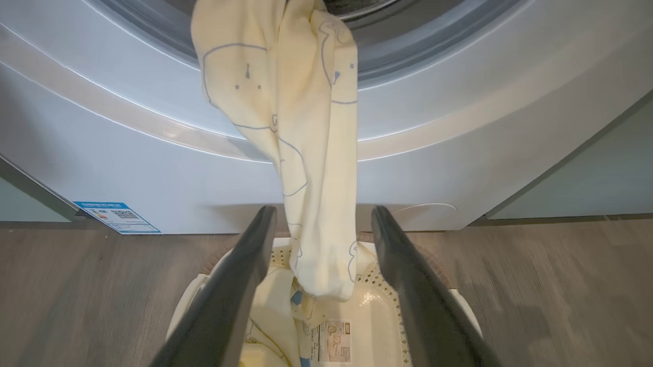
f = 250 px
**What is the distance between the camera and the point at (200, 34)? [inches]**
That's 6.1 inches.

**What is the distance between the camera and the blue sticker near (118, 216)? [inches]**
That's 13.8 inches.

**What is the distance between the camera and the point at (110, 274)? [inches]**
That's 16.1 inches.

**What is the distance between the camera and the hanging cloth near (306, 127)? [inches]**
That's 7.2 inches.

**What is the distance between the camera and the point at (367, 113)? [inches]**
That's 8.9 inches.

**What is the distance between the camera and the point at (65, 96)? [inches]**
That's 6.9 inches.

